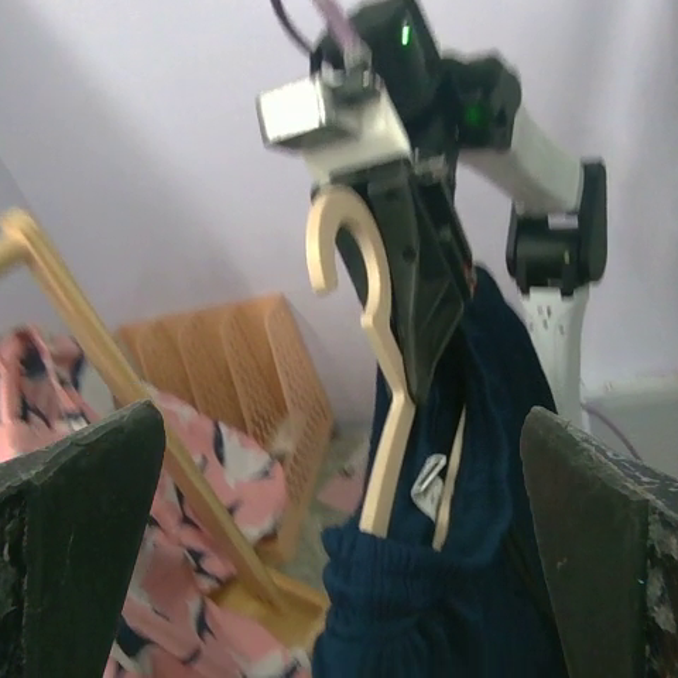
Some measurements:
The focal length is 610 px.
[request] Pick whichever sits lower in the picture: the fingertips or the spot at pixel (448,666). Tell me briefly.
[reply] In the picture, the spot at pixel (448,666) appears lower than the fingertips.
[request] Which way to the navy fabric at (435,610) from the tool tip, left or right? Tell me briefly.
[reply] Right, that's it.
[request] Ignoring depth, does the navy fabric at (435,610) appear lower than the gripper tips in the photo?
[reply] Yes.
